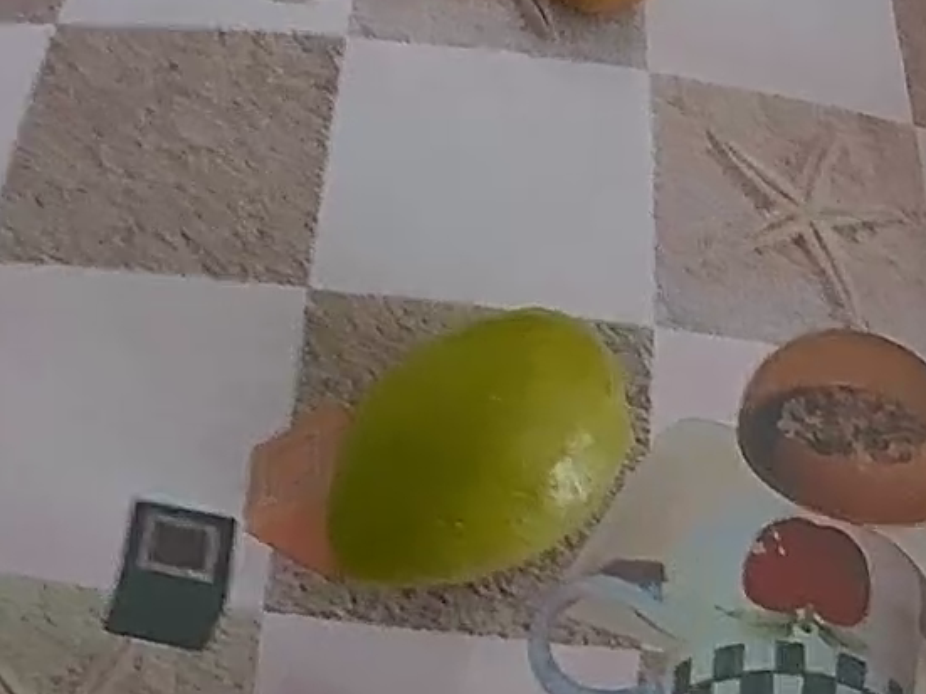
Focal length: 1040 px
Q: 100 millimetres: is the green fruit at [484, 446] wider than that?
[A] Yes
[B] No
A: [B]
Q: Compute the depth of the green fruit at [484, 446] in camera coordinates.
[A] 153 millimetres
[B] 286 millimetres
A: [A]
